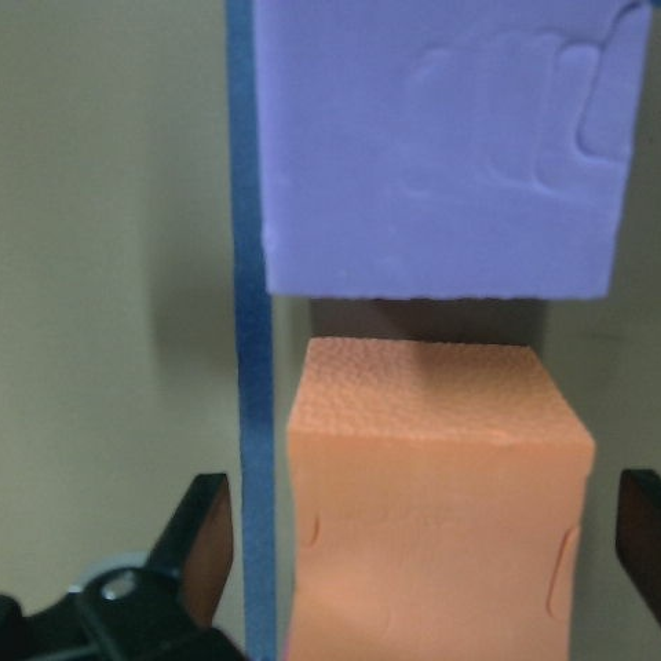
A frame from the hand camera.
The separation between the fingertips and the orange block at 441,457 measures four centimetres.
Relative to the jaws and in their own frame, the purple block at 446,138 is zero centimetres right, eight centimetres up and four centimetres back.
